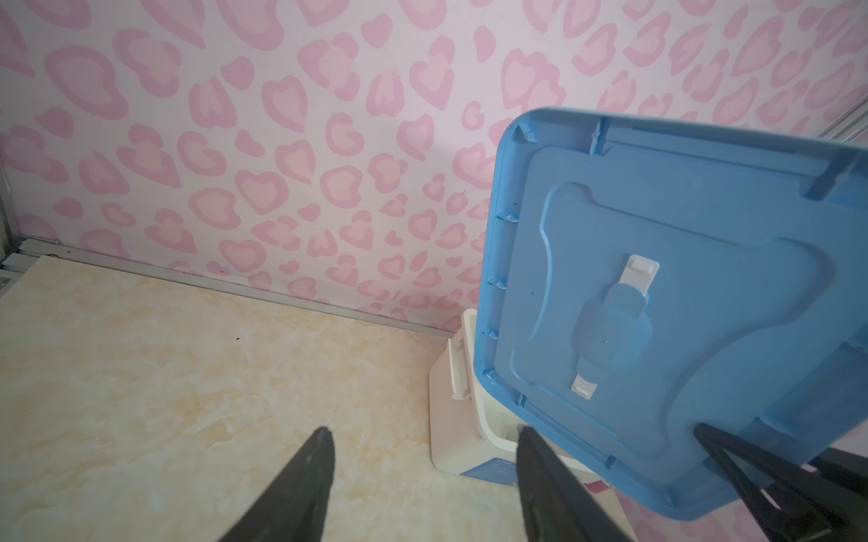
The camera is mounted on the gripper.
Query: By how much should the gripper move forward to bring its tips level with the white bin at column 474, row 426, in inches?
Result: 9.2 inches
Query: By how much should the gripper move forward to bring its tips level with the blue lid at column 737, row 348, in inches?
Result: 3.7 inches
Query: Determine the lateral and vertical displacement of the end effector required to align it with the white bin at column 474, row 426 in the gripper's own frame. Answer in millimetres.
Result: 80 millimetres right and 297 millimetres down
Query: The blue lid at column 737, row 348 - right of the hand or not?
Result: Yes
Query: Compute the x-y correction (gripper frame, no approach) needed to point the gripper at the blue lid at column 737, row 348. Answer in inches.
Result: 8.3 inches right and 1.8 inches down
